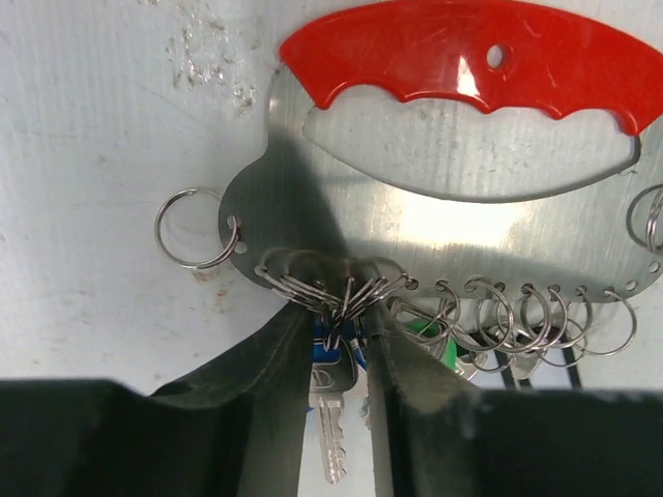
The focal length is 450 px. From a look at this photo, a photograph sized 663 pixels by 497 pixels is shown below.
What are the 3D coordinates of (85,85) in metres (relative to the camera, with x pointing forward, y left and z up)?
(0.124, 0.066, 0.044)

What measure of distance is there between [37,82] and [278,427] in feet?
0.374

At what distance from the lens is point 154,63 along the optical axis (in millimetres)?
123

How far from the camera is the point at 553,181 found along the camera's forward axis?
139 millimetres

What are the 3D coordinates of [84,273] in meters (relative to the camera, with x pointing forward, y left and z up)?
(0.144, 0.077, -0.008)

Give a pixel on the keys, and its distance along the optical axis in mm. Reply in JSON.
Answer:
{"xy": [330, 415], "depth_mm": 164}

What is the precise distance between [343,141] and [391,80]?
0.022 meters

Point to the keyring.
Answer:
(479,53)

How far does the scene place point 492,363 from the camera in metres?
0.161

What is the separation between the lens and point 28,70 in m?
0.122

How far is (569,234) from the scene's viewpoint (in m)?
0.146

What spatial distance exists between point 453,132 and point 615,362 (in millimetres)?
115

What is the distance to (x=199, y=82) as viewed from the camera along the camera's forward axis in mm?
125

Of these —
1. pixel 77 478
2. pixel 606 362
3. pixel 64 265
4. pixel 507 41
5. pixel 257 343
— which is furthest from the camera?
pixel 606 362

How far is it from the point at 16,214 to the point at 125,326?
0.152 feet

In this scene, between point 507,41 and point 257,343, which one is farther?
point 507,41

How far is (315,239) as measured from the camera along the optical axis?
0.467 ft

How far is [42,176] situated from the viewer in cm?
13.2

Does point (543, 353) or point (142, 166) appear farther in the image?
point (543, 353)
